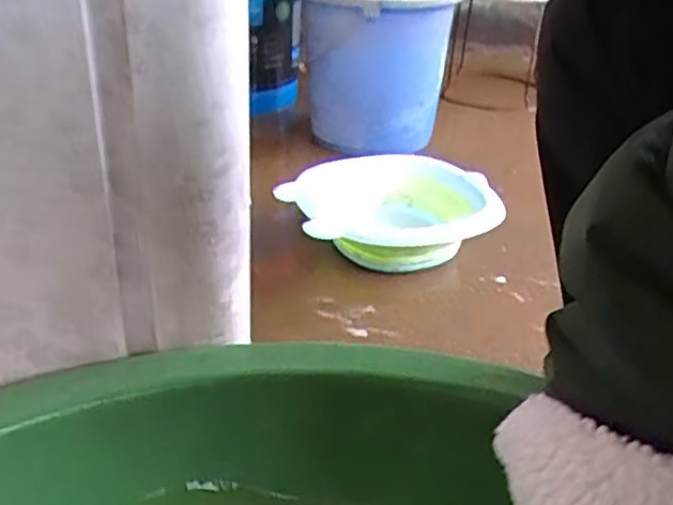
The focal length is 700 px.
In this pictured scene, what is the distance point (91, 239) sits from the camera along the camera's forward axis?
43.3 centimetres

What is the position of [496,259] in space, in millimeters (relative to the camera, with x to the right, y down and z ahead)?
(232, 10, 1014)

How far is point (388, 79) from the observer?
1.257m

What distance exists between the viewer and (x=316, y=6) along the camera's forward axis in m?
1.240

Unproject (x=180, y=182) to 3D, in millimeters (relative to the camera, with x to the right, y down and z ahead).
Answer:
(-95, -43, 426)

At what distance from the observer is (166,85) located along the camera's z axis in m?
0.404

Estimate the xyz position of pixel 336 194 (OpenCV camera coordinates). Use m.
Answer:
(0.000, -0.085, 1.027)

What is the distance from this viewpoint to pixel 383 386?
472 mm

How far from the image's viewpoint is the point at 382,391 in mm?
473

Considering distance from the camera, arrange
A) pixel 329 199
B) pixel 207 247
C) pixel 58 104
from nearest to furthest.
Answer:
pixel 58 104 < pixel 207 247 < pixel 329 199

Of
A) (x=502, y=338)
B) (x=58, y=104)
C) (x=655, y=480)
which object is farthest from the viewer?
(x=502, y=338)

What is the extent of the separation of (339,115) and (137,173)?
2.930ft

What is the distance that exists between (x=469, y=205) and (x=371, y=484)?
2.213 ft

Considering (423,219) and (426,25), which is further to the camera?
(426,25)

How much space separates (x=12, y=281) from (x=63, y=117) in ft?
0.372

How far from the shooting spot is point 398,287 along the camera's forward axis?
3.028ft

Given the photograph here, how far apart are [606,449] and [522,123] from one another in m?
1.933

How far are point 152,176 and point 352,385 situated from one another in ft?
0.621

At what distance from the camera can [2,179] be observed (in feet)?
1.312

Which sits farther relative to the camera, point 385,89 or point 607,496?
point 385,89

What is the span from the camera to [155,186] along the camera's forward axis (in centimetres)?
43.1

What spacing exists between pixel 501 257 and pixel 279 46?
78.1 centimetres

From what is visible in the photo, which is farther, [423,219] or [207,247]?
[423,219]
